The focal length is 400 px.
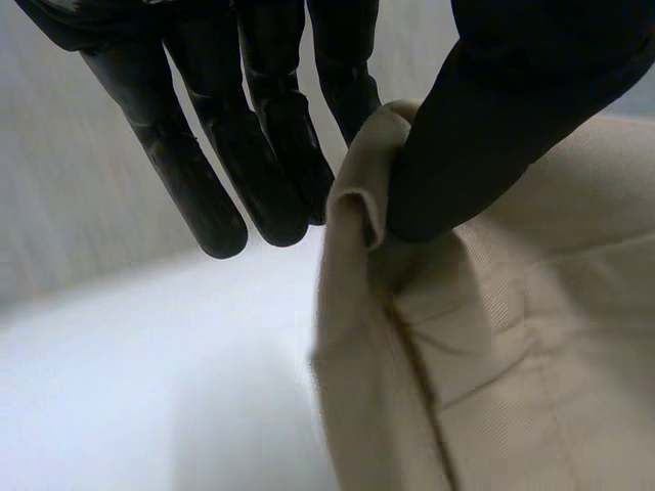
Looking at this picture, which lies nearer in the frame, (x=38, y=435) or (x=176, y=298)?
(x=38, y=435)

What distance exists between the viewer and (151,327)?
517 mm

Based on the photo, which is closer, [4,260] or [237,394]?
[237,394]

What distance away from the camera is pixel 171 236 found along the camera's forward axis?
64.7cm

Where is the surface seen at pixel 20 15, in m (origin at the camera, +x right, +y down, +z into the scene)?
(-0.382, -0.290, 0.497)

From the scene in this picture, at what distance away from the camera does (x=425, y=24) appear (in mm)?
669

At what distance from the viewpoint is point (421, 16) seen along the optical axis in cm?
66.2

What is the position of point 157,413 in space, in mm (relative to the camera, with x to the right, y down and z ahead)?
(-163, 158, 381)

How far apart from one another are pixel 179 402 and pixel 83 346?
20.5 cm

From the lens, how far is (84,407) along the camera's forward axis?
0.406 m

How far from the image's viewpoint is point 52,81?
52.8cm

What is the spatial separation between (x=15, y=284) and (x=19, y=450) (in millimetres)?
321

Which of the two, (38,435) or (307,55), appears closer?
(38,435)

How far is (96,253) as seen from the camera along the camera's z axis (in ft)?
2.026

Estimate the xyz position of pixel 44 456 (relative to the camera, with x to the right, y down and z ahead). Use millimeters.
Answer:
(-254, 186, 356)

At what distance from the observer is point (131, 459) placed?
0.337 m

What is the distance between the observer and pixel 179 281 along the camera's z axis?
622mm

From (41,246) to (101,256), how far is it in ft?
0.264

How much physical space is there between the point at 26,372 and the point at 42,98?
0.354m

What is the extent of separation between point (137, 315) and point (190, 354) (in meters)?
0.148

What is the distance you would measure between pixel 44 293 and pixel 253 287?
0.334 m
